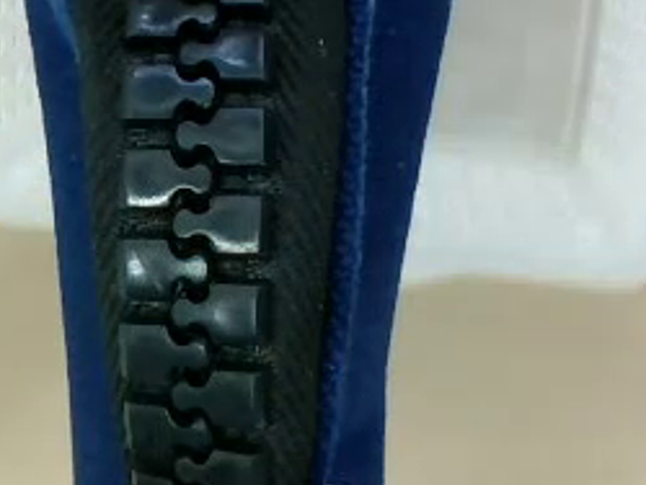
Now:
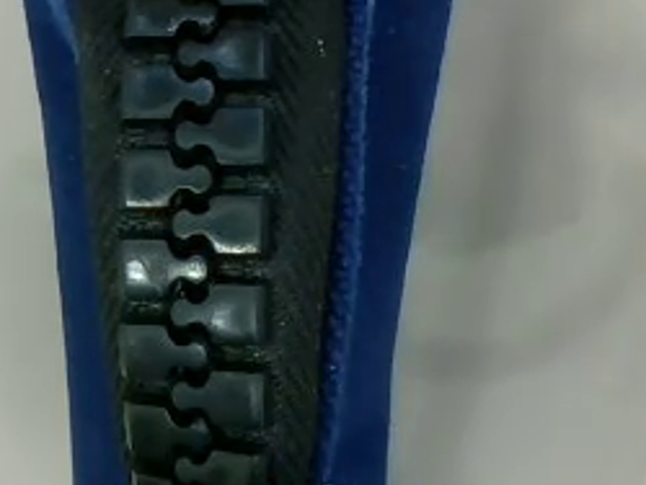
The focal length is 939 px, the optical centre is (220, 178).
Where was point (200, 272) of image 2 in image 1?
moved
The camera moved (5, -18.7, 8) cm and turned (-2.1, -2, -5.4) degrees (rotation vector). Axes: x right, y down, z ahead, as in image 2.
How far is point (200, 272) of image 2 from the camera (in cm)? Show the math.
Match in image 1: it moved, so can't triangulate
Depth ~ 7.8 cm
